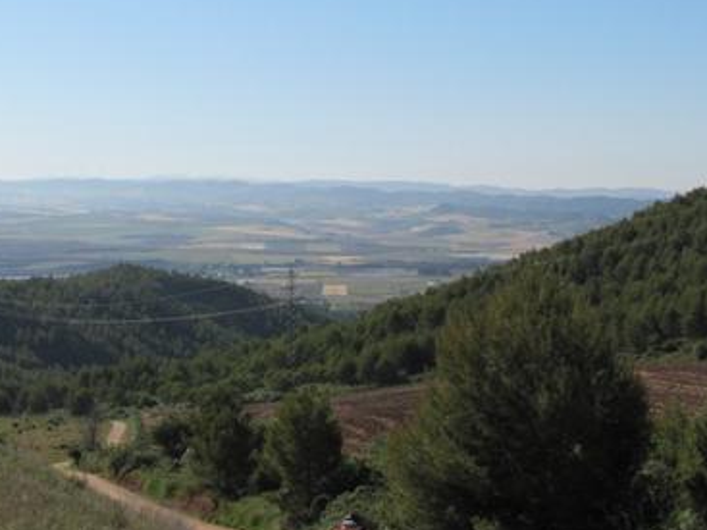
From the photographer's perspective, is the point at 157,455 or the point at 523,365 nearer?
the point at 523,365

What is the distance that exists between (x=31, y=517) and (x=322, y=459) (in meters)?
22.5

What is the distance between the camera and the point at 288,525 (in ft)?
142

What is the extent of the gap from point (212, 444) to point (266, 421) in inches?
266

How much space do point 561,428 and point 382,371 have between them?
5777cm

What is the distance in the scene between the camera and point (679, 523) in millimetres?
21225

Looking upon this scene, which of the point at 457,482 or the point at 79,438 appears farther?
the point at 79,438

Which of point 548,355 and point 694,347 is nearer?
point 548,355

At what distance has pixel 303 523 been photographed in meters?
42.3

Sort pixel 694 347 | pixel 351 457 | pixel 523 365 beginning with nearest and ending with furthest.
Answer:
pixel 523 365
pixel 351 457
pixel 694 347

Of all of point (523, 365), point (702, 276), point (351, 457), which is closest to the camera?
point (523, 365)

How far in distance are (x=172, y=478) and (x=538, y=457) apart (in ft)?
122

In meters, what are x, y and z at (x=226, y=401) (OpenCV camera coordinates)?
(-6.06, 6.51, 52.15)

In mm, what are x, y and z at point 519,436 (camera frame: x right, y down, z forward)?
(3253, 3389, 22122)

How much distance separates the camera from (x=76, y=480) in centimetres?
3296

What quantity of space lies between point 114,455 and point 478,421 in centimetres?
4410

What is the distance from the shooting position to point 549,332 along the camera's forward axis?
22393mm

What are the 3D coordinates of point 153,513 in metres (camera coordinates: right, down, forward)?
(-5.60, 6.96, 30.51)

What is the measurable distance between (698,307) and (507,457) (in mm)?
45019

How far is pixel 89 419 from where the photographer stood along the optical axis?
7865 centimetres

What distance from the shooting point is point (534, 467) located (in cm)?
2212

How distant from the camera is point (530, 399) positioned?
22061 millimetres

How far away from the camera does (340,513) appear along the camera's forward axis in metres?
39.8
